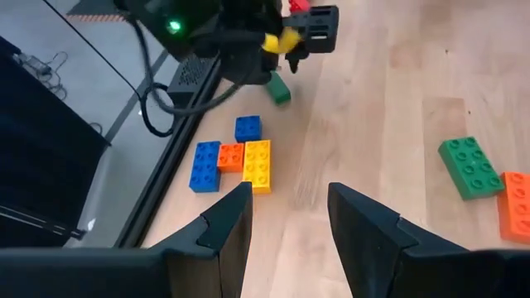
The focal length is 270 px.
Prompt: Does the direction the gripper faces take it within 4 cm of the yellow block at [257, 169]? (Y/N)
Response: N

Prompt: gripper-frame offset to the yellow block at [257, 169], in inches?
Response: 0.9 in to the left, 2.8 in down and 7.6 in forward

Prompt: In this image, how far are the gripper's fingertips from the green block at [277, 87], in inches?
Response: 11.8 in

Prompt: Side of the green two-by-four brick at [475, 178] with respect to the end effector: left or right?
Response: right

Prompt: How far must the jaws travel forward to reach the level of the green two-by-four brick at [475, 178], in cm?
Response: 14.3 cm

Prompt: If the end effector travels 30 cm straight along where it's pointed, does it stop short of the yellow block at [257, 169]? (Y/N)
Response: N

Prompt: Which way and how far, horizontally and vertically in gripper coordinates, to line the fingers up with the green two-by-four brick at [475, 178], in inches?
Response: 7.7 in to the right and 2.3 in down

